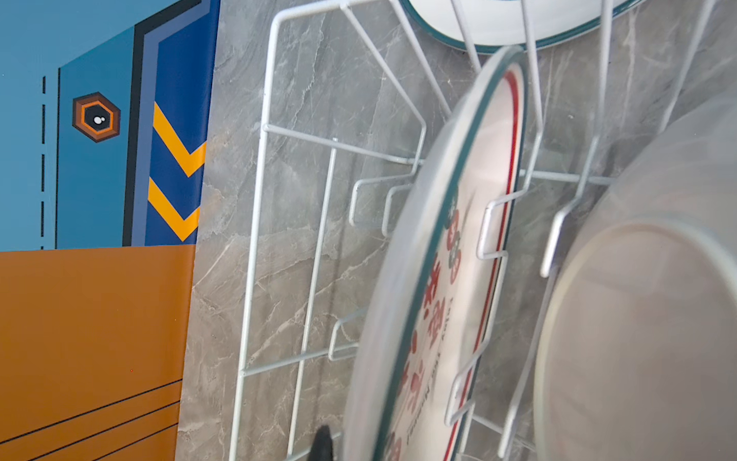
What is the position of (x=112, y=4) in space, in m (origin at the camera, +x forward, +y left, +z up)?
(0.349, 0.265, 0.217)

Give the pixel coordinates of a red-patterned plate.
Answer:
(444,295)

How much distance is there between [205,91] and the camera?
44.3cm

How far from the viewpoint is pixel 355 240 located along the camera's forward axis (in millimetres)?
303

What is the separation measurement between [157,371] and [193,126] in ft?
1.07

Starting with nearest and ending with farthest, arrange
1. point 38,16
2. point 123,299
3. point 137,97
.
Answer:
point 38,16 < point 137,97 < point 123,299

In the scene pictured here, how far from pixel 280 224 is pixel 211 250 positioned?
13.3 cm

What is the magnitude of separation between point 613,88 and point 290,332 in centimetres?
31.2

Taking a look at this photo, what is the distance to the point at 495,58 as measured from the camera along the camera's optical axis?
9.6 centimetres

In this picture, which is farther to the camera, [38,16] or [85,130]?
[85,130]

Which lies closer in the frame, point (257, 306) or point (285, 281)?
point (285, 281)

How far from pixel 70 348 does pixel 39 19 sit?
1.055 feet

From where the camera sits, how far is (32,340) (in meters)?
0.34

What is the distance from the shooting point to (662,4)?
19.6 centimetres

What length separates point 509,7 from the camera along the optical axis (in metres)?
0.23

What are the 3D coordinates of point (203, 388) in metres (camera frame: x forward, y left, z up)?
(0.441, 0.224, -0.199)

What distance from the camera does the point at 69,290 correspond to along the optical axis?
363 mm

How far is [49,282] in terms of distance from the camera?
0.35 metres
